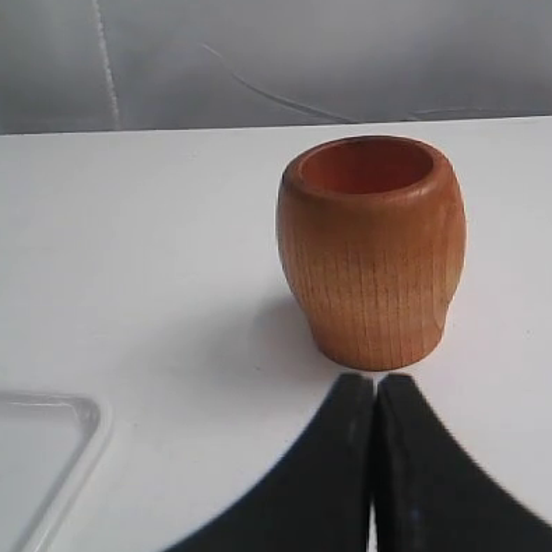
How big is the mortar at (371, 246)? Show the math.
Physical size: about 13.5 cm
Opposite edges: (371, 136), (371, 371)
Size in the image = 371 - 136 = 235 px
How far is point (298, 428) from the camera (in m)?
0.363
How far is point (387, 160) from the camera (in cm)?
40.0
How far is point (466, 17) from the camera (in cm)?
73.5
